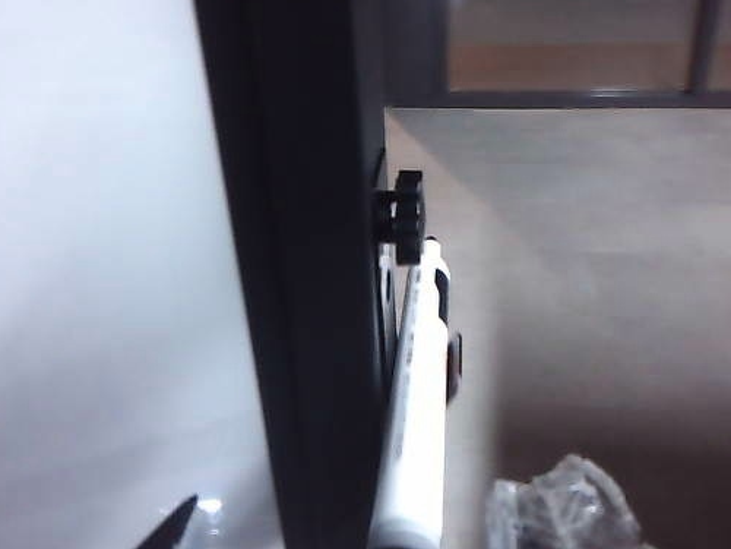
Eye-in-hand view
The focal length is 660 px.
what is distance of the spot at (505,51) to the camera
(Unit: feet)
8.7 ft
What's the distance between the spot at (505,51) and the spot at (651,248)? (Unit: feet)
4.0 ft
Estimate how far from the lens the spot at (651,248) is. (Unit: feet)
5.9 ft
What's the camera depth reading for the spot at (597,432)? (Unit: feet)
4.2 ft
